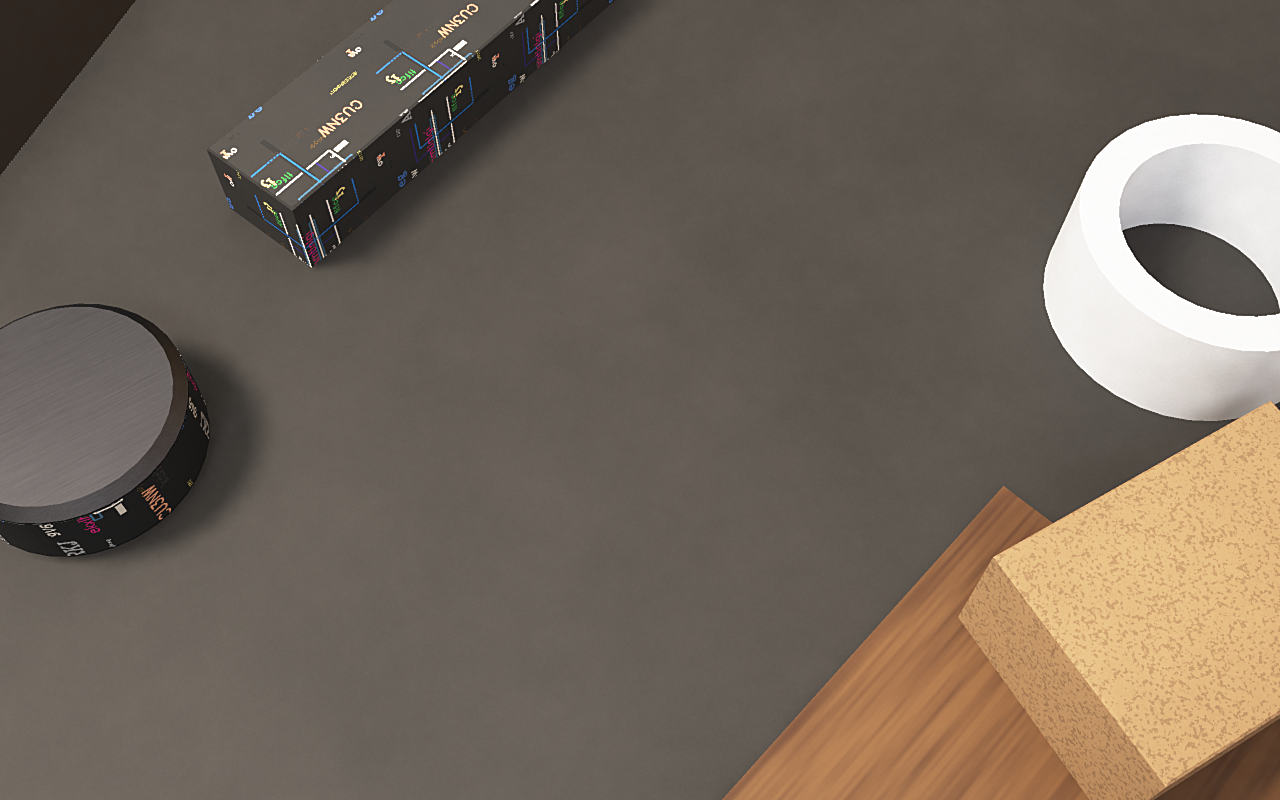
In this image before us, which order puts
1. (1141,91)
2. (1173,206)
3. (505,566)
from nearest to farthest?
(505,566) < (1173,206) < (1141,91)

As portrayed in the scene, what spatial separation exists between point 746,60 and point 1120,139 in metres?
0.162

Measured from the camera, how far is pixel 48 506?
1.423 ft

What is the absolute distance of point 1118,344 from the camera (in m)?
0.478

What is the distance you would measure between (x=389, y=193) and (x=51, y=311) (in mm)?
134

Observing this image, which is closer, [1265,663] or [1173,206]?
[1265,663]

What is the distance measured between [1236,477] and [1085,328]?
8.9cm

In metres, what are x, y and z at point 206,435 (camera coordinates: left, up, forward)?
(0.153, -0.013, 0.477)

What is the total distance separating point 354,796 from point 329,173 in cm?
22.2

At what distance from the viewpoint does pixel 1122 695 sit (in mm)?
385

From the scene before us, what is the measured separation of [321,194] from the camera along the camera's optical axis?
0.500 meters

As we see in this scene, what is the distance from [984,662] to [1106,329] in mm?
128

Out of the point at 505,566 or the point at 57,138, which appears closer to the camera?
the point at 505,566

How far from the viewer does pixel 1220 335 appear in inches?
17.87

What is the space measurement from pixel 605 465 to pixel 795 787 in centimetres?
12.9

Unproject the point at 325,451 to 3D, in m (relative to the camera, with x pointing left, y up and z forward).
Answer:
(0.112, -0.018, 0.484)

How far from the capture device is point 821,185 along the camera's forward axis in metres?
0.545

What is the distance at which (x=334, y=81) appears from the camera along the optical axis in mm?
522

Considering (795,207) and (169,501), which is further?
(795,207)

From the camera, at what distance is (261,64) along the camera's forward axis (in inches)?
22.66

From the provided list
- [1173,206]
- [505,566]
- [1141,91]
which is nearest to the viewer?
[505,566]

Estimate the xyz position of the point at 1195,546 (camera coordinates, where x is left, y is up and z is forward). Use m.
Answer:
(-0.168, -0.044, 0.408)

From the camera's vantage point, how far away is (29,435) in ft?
1.464
